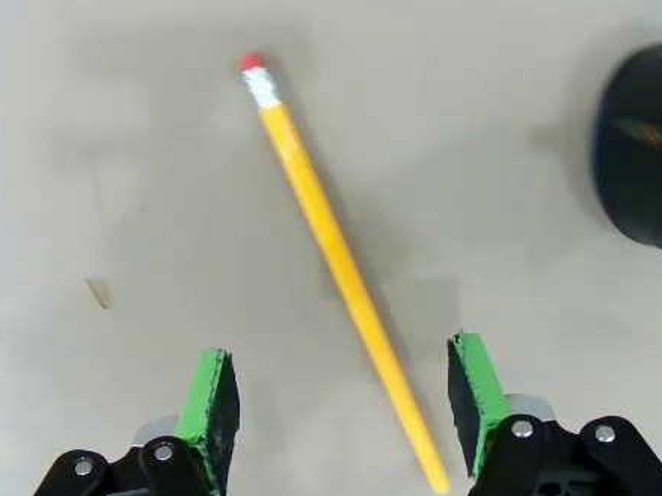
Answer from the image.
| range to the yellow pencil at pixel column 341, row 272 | 0.183m |
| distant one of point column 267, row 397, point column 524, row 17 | point column 267, row 397 |
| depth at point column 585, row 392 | 0.213m |
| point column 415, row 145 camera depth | 0.179m |
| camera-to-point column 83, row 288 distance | 0.184m |
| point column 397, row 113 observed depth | 0.176m |
